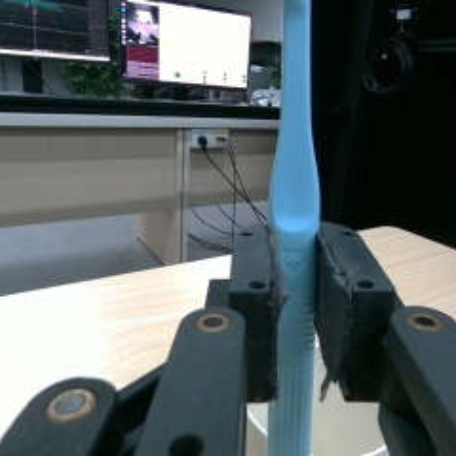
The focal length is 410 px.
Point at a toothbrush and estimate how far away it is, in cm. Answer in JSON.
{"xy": [295, 143], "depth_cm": 9.1}
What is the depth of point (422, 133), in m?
1.207
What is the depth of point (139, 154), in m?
1.404
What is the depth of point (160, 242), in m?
1.692
